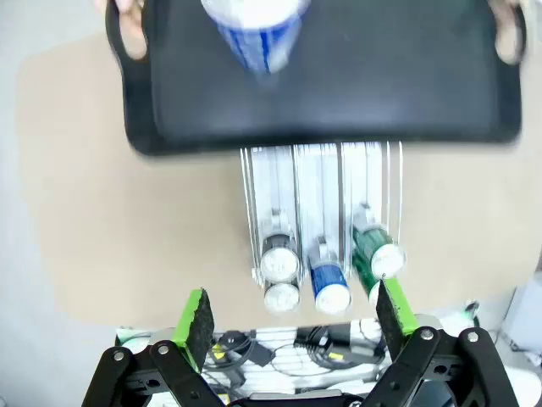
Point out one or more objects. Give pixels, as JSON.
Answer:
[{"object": "black plastic tray", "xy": [339, 93]}, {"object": "blue-and-white drink can", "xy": [258, 34]}]

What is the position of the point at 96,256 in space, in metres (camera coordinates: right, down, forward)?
(-0.352, 0.100, 0.547)

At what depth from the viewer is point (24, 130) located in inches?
18.68

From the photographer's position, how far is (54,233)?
0.535 meters

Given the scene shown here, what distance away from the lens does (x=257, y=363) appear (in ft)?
2.520

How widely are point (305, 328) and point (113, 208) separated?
1.763 feet

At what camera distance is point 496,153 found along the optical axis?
48.2 cm

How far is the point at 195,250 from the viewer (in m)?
0.539

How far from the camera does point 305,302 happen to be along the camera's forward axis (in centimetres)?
56.8

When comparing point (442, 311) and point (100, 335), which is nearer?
point (442, 311)

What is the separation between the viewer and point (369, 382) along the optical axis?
0.798 m

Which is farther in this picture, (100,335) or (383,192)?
(100,335)

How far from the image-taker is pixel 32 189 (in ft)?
1.670

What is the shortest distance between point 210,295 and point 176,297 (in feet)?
0.231

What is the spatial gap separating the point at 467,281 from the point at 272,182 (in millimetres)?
474

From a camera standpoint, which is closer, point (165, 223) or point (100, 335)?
point (165, 223)

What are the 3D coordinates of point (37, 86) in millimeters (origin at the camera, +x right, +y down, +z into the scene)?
(-463, -239, 450)

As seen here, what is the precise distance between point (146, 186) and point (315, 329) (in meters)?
0.528
